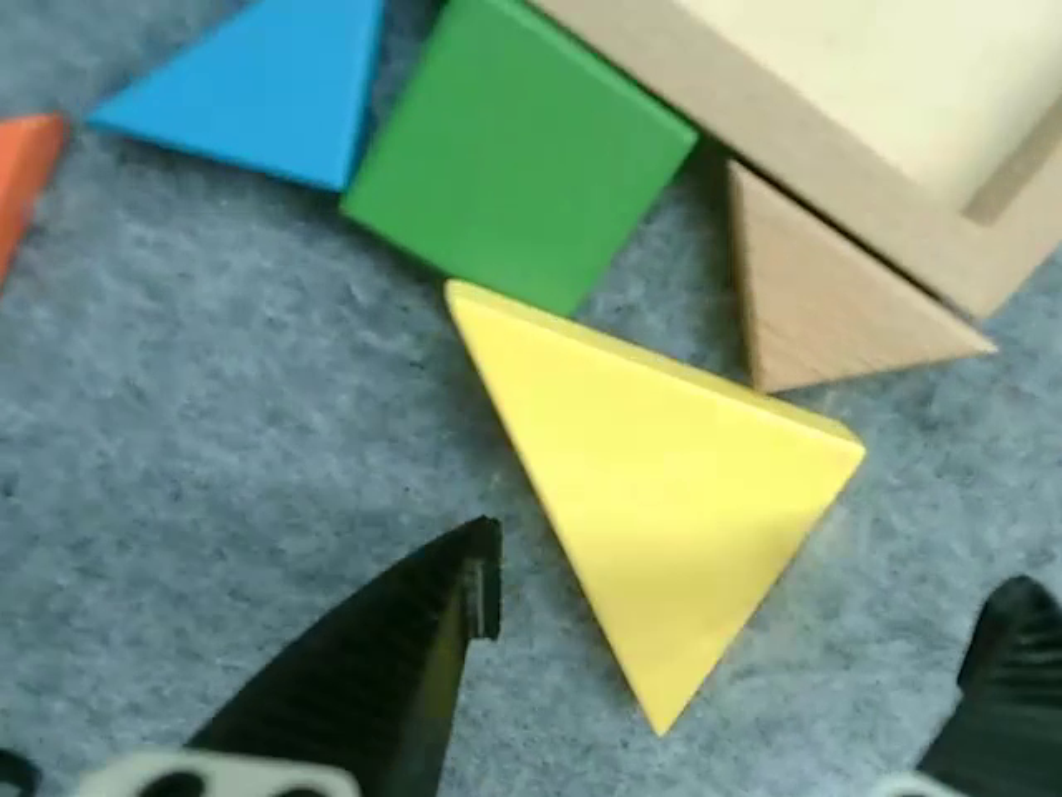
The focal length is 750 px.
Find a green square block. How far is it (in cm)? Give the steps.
Pixel: (518, 161)
Edge pixels: (405, 92), (635, 226)
Size in the image = √((635 - 405)² + (226 - 92)²) = 266 px
Physical size ≈ 3.4 cm
Distance = focal length · physical size / size in the image = 750 · 3.4 / 266 = 9.6 cm
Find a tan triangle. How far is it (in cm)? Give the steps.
Pixel: (832, 314)
Edge pixels: (770, 390), (866, 253)
Size in the image = √((866 - 770)² + (390 - 253)²) = 167 px
Physical size ≈ 2.3 cm
Distance = focal length · physical size / size in the image = 750 · 2.3 / 167 = 10.3 cm
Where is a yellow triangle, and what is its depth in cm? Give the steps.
Pixel: (684, 482)
Edge pixels: (546, 512), (776, 401)
Size in the image = √((776 - 546)² + (512 - 401)²) = 255 px
Physical size ≈ 3.8 cm
Distance = focal length · physical size / size in the image = 750 · 3.8 / 255 = 11.2 cm
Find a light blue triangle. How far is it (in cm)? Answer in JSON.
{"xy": [267, 95], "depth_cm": 9.5}
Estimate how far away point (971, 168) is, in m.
0.102
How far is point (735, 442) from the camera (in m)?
0.106
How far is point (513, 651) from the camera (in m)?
0.141
